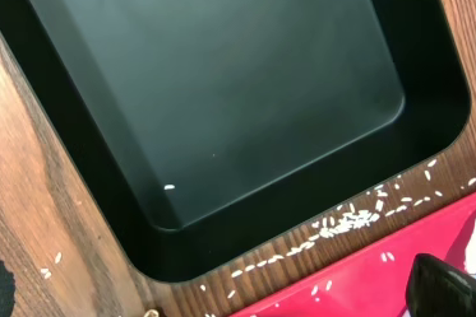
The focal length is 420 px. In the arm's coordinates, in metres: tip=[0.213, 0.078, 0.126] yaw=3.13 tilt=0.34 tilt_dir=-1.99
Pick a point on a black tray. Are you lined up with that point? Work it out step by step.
Black tray: pixel (209, 51)
Going straight down, the gripper lands at: (173, 155)
Error right in the image ≈ 0.019 m
Error up in the image ≈ 0.057 m
Image right, in the arm's axes = (cos(yaw), sin(yaw)) = (cos(3.13), sin(3.13)) = (-1.000, 0.012)
Image up, in the arm's axes = (-sin(yaw), cos(yaw)) = (-0.012, -1.000)
Move = error right × image right + error up × image up = 0.019 × (-1.000, 0.012) + 0.057 × (-0.012, -1.000) = (-0.020, -0.057) m
New position = tip + move = (0.213, 0.078) + (-0.020, -0.057) = (0.193, 0.021) m
Length of the move = √((-0.020)² + (-0.057)²) = 0.060 m
Lined up (within 0.02 m)? 0.060 ≥ 0.02, so no
